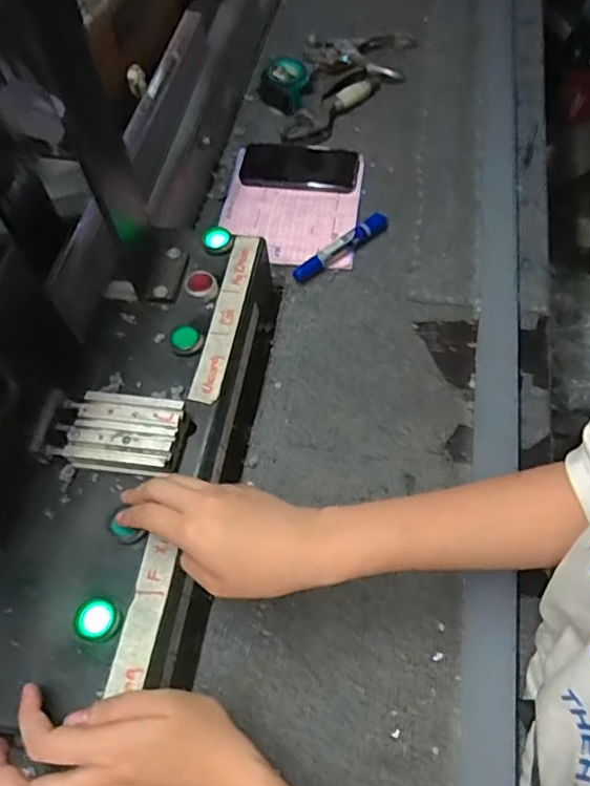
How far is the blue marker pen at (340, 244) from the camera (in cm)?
67.9
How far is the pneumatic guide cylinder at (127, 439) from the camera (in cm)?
47.0
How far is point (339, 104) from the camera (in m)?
0.802
